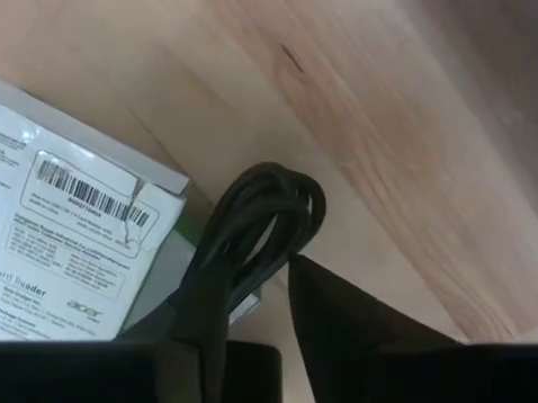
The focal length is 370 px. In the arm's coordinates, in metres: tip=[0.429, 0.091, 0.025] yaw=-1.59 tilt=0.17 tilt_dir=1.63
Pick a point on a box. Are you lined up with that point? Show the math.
Box: pixel (39, 208)
Spot straight below the gripper: (260, 264)
Error right in the image: about -0.068 m
Error up in the image: about 0.015 m
Image right, in the arm's axes = (cos(yaw), sin(yaw)) = (cos(-1.59), sin(-1.59)) = (-0.019, -1.000)
Image up, in the arm's axes = (-sin(yaw), cos(yaw)) = (1.000, -0.019)
Move = error right * image right + error up * image up = -0.068 * (-0.019, -1.000) + 0.015 * (1.000, -0.019) = (0.016, 0.068) m
New position = tip + move = (0.429, 0.091) + (0.016, 0.068) = (0.445, 0.159) m
Distance to move = sqrt(0.016^2 + 0.068^2) = 0.070 m
Lined up (within 0.02 m)? 0.070 >= 0.02, so no
